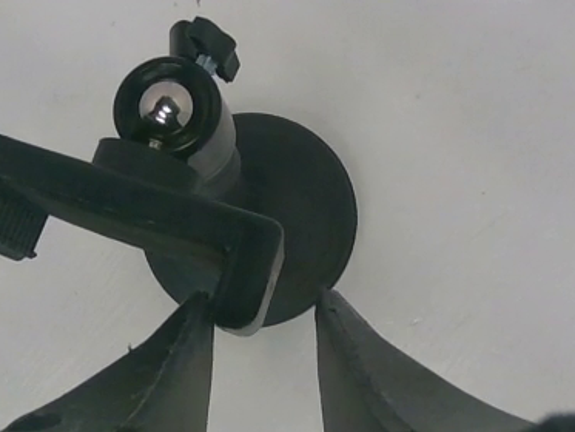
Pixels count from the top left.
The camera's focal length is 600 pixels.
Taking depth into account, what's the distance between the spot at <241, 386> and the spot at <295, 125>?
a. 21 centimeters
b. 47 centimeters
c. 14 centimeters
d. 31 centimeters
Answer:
c
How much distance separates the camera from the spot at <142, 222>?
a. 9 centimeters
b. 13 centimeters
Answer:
b
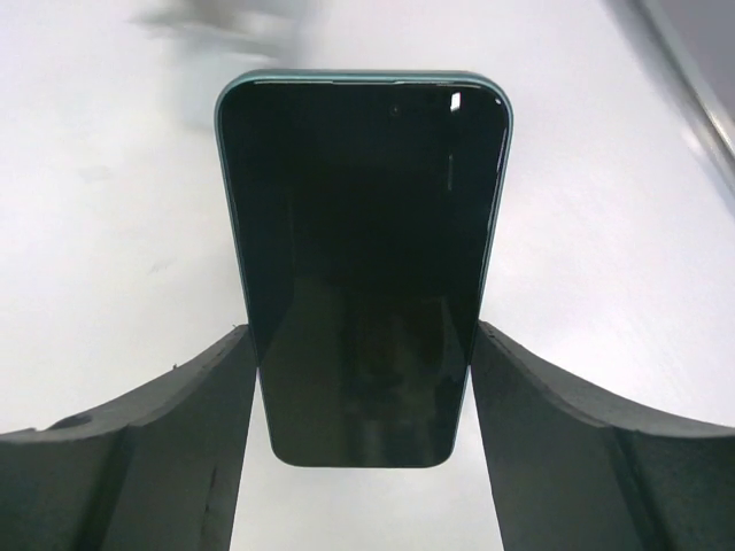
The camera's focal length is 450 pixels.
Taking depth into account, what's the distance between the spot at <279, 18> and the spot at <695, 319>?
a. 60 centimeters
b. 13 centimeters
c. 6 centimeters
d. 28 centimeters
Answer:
d
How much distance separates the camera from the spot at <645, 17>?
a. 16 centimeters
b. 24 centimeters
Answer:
b
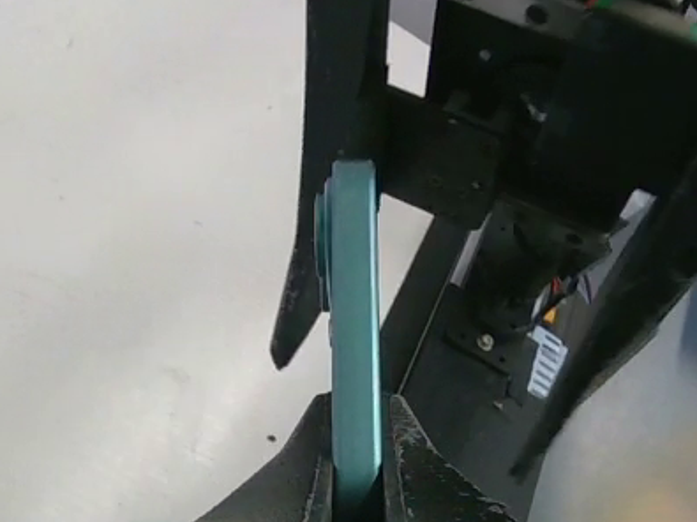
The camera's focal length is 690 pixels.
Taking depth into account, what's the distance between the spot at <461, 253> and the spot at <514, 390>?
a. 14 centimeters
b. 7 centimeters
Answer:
a
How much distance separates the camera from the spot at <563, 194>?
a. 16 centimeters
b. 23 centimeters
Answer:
b
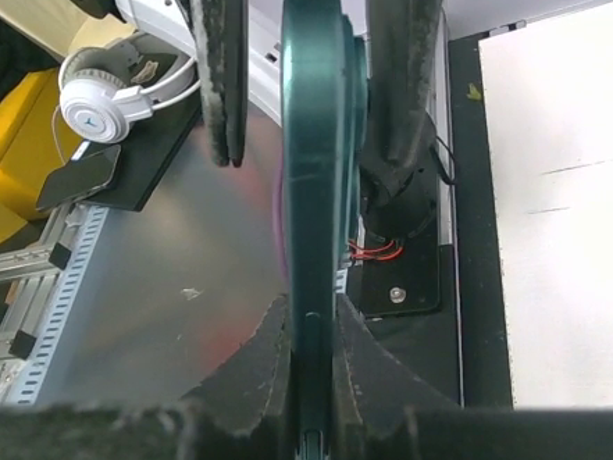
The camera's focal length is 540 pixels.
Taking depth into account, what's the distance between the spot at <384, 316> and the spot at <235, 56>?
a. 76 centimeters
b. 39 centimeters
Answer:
b
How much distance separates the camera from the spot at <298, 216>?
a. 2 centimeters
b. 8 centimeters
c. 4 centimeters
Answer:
b
